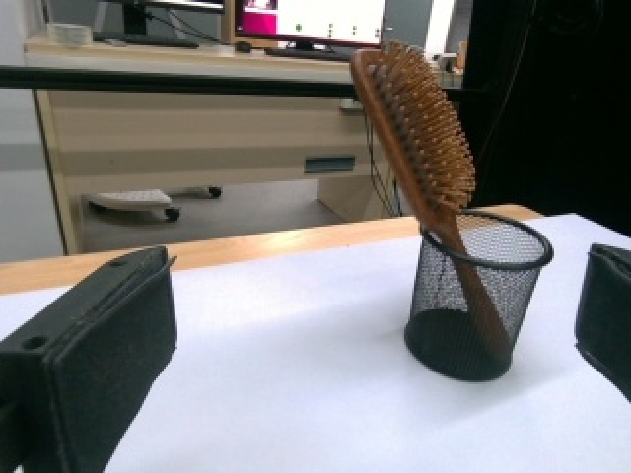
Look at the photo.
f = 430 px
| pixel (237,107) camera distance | 1.4 metres |
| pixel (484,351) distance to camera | 0.3 metres |
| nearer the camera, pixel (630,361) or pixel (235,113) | pixel (630,361) |
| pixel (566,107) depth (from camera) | 1.4 metres |
